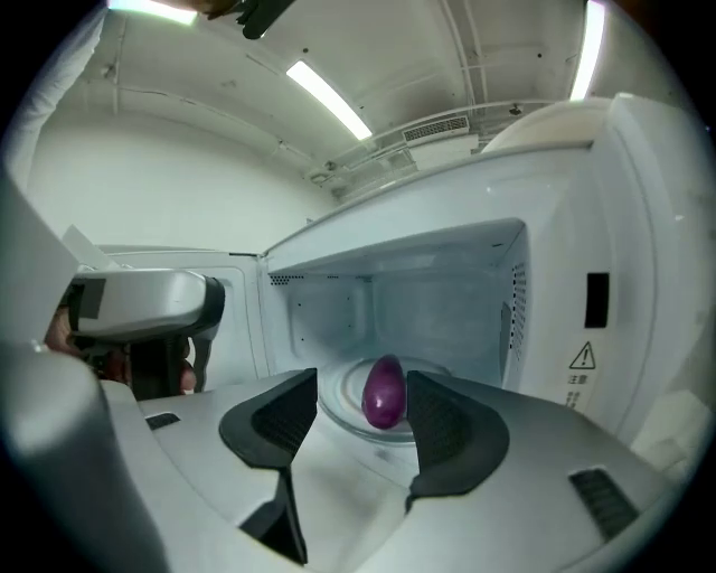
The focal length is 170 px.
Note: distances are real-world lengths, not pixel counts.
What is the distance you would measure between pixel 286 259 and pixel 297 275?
0.293 ft

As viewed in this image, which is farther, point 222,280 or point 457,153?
point 457,153

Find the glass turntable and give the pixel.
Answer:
(337,424)

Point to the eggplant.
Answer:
(383, 393)

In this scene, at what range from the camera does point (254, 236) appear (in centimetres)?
201.1

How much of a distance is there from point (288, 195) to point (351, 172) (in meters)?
1.397

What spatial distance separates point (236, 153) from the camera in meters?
1.644

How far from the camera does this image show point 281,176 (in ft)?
7.542

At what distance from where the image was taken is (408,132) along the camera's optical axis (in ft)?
5.533

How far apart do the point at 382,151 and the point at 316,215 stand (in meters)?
1.583

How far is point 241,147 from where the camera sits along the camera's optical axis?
1678mm

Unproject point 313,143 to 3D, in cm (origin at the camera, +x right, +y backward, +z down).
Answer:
(-72.7, -217.6, -226.0)

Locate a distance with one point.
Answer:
[360, 409]

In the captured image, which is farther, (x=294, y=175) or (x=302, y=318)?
(x=294, y=175)

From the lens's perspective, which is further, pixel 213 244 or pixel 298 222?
pixel 298 222

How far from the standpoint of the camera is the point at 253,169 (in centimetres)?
189.5

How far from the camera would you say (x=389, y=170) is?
270.1cm

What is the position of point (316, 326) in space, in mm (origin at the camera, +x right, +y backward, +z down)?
(-83, -311, 77)

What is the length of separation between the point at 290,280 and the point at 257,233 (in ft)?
7.561

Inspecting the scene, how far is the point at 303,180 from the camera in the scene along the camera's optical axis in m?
2.686
